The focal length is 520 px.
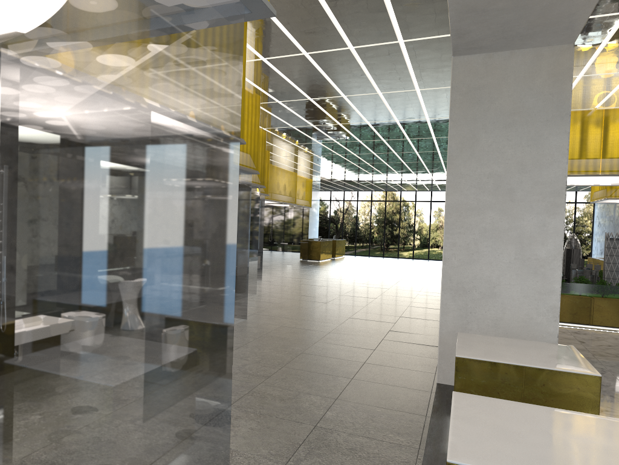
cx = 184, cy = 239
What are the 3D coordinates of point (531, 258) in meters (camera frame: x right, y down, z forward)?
(5.34, 0.28, 7.94)

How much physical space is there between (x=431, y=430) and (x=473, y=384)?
1.23 metres

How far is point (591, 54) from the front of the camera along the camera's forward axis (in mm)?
9620

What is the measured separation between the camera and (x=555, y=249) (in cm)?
778

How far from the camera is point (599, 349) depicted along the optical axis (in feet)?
38.0

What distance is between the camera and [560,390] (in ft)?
17.3

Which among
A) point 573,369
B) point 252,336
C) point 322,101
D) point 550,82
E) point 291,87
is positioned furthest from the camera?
point 322,101

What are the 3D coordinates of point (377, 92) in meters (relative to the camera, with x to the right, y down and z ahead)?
(4.82, -3.66, 12.84)

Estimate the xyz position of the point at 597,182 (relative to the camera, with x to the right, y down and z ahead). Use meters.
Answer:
(12.52, -1.75, 15.62)

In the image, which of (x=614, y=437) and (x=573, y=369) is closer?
(x=614, y=437)

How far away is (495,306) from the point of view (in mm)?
8174

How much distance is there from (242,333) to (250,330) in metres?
0.51

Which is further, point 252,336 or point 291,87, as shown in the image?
point 291,87

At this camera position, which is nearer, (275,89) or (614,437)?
(614,437)

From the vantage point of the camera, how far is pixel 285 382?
27.2ft

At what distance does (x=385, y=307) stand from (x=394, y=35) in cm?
990

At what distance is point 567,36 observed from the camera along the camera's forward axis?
7382mm

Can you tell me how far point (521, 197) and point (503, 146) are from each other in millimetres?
830

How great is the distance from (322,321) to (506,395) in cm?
838

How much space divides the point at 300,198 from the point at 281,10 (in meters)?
27.4

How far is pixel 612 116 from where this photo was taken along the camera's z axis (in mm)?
13607

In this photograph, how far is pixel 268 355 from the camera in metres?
10.0

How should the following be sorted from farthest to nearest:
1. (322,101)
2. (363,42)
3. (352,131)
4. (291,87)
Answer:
(352,131) → (322,101) → (291,87) → (363,42)
